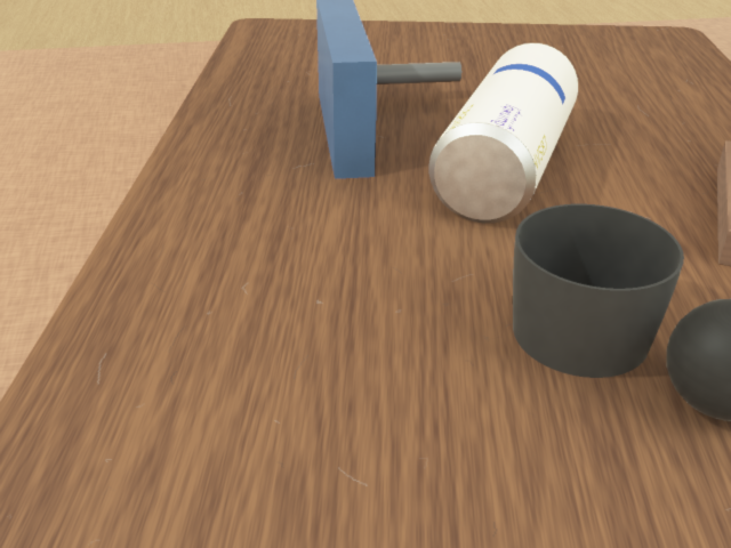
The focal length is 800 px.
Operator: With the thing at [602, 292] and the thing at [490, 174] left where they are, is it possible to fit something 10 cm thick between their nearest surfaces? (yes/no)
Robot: no
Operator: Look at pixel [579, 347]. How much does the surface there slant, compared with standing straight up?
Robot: about 6°
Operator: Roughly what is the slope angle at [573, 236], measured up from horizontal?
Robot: about 86°
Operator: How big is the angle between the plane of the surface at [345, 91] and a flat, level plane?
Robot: about 90°
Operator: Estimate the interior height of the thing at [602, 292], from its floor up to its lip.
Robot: about 4 cm
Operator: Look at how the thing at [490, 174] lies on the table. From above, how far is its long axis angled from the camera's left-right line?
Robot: about 69°
